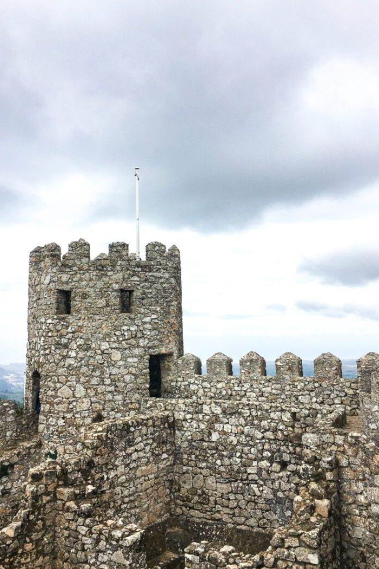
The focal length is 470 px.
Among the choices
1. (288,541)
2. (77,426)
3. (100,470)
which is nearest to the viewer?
(288,541)

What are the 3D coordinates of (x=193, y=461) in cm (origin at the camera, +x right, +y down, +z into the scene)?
(9, 361, 966)

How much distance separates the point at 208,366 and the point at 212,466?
4.12 meters

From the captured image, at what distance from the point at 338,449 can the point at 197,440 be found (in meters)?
3.52

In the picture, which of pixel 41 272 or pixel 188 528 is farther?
pixel 41 272

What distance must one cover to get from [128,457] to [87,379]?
4612 mm

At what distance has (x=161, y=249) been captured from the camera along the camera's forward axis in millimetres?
14053

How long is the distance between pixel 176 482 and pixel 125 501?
1.46 m

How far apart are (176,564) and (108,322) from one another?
645 cm

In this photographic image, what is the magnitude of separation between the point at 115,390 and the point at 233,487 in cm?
499

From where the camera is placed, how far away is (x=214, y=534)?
9.10 metres

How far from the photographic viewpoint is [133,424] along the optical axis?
910cm

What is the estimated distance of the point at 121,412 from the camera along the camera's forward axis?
42.6ft

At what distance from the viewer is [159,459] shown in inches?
375

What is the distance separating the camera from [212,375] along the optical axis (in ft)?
43.5

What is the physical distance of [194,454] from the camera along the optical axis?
31.8 feet

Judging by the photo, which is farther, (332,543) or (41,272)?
(41,272)

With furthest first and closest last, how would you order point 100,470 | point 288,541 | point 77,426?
point 77,426 > point 100,470 > point 288,541

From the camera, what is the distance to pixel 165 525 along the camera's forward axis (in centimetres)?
950

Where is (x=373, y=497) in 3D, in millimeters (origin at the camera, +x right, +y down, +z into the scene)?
(2505, 2890, 6473)

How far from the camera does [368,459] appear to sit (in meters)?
6.57

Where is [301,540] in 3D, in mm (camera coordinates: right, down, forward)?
(1382, 3155, 5880)

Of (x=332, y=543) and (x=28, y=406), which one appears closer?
(x=332, y=543)
